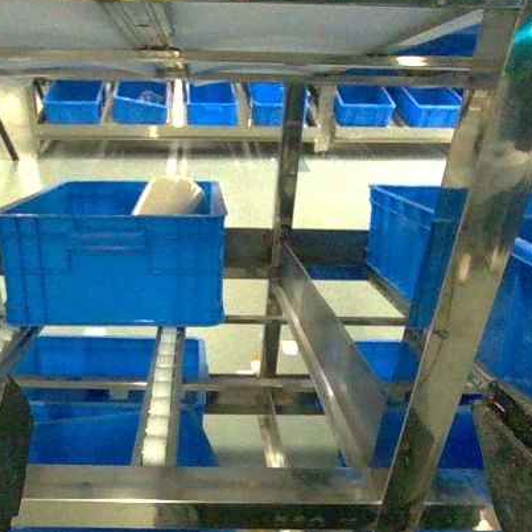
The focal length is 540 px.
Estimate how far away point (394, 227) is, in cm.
97.8
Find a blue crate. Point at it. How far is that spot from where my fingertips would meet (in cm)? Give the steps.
Where the fingertips would meet: pixel (256, 412), depth ≈ 10.0 cm
Blue crate: pixel (87, 263), depth ≈ 73.4 cm
Forward = object depth - fingertip depth = 73.4 - 10.0 = 63.4 cm
Right of the fingertips ≈ -17.5 cm
Down from the fingertips ≈ -6.1 cm
Total distance = √(forward² + right² + down²) = √(63.4² + (-17.5)² + (-6.1)²) = 66.1 cm
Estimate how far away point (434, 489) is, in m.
0.469
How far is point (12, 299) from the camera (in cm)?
75.9
